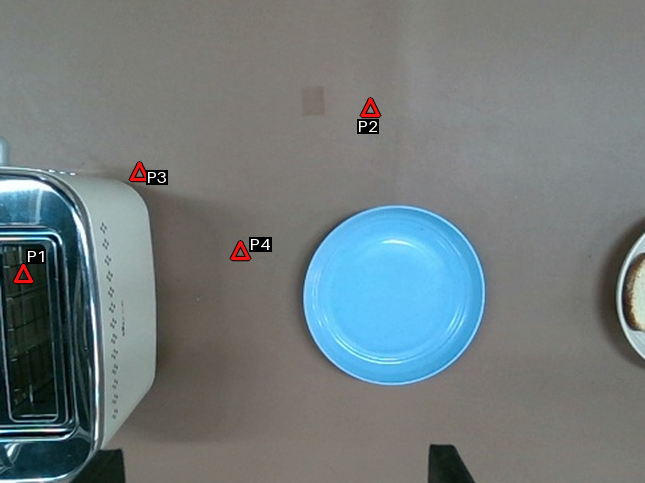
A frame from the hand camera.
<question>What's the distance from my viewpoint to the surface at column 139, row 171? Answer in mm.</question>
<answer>552 mm</answer>
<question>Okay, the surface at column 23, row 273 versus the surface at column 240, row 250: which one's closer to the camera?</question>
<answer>the surface at column 23, row 273</answer>
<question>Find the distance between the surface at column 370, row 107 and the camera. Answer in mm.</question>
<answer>561 mm</answer>
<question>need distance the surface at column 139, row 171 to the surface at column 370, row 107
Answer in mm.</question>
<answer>258 mm</answer>
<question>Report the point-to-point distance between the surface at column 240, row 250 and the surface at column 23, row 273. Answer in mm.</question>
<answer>220 mm</answer>
